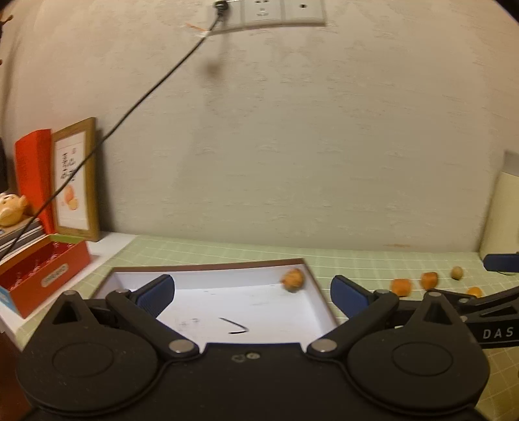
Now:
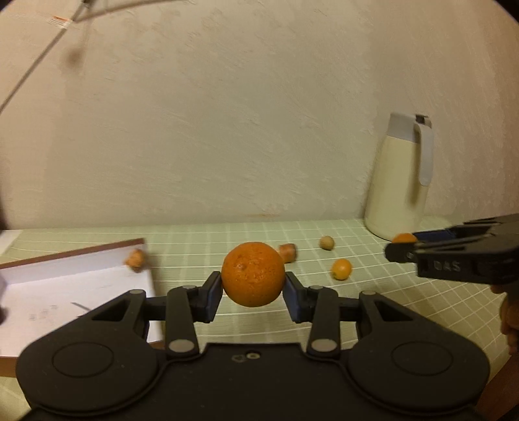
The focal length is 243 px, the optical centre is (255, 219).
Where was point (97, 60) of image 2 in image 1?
[240, 75]
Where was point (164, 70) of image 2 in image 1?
[315, 94]
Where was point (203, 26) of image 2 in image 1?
[348, 55]
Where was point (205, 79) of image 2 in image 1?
[355, 108]
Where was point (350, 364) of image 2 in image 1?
on the gripper
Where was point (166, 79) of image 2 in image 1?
[317, 104]
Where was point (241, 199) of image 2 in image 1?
[381, 228]
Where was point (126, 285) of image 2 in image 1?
[282, 304]
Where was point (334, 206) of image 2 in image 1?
[456, 239]
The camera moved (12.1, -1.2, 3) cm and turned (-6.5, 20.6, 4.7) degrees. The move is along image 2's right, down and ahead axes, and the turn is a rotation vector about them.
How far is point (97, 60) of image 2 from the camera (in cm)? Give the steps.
Match in image 1: (240, 75)
Lens distortion: too large to triangulate
Estimated depth ≈ 33.7 cm
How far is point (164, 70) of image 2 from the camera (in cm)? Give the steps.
Match in image 1: (315, 94)
Lens distortion: too large to triangulate
Estimated depth ≈ 38.0 cm
